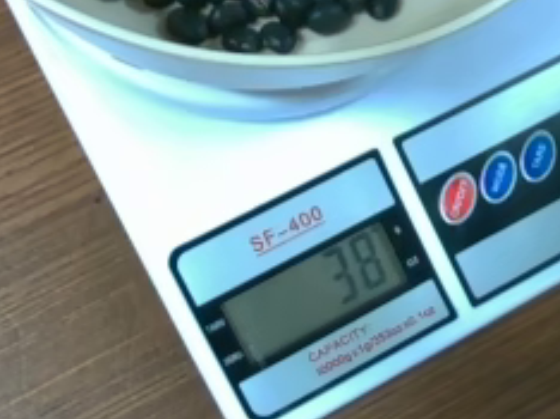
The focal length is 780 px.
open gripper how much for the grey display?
0.020 meters
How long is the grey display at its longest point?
0.051 meters
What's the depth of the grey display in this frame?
0.225 meters
